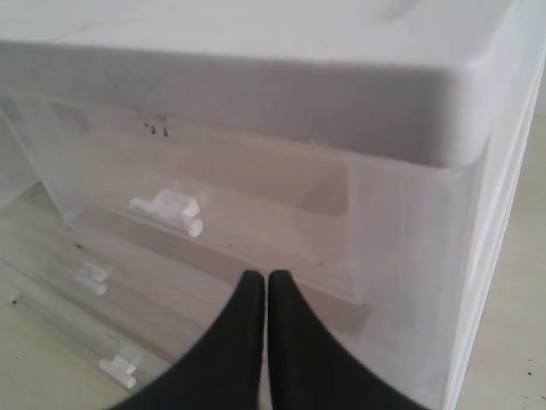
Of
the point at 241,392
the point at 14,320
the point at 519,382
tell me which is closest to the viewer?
the point at 241,392

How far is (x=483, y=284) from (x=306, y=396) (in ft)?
0.921

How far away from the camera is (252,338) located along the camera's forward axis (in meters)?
0.082

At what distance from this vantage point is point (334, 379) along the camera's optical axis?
0.067m

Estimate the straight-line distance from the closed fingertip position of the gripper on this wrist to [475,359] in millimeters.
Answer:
206

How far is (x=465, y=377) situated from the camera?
0.256 metres

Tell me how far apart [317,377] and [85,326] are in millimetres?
320

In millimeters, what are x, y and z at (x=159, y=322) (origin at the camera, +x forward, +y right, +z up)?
(330, -87, -103)

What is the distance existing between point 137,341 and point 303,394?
11.41 inches

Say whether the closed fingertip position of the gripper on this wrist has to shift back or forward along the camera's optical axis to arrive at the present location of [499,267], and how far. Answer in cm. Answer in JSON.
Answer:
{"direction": "forward", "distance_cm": 19.8}

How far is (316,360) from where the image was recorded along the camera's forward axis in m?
0.073

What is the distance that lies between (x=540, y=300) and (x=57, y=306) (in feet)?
1.221

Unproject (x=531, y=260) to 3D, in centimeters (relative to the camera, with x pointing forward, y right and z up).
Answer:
(31.9, 19.4, -5.3)

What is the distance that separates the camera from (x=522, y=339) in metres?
0.270

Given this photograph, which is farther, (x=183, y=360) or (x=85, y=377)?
(x=85, y=377)

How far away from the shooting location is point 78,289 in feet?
1.221

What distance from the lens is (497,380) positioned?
0.252 meters

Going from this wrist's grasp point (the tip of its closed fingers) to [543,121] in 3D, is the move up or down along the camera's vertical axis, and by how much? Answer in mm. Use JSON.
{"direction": "up", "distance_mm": 108}

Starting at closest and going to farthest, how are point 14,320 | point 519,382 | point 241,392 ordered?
point 241,392, point 519,382, point 14,320

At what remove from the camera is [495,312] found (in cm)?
28.9

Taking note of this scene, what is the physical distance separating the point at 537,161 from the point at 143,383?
15.82 inches

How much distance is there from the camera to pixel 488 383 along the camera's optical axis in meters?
0.251

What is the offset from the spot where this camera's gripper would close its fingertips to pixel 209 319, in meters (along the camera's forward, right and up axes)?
(0.207, -0.048, -0.069)

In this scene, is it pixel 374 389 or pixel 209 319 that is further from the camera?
pixel 209 319

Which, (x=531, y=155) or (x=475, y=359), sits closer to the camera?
(x=475, y=359)

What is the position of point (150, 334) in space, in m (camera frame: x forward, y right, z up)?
(0.322, -0.092, -0.109)

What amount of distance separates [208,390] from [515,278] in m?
0.310
